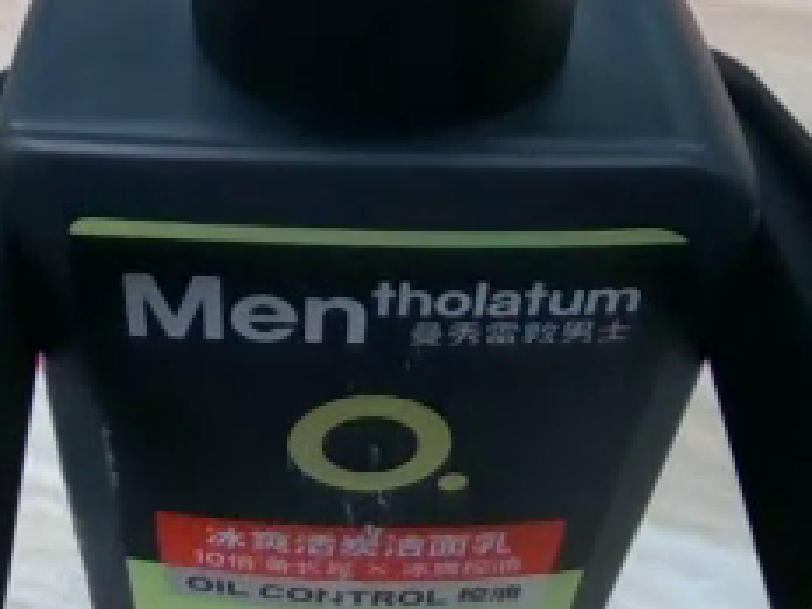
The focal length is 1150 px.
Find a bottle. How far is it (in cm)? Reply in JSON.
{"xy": [376, 173], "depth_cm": 8.8}
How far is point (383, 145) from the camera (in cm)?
8.8
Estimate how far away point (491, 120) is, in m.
0.090
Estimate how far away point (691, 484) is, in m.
0.207
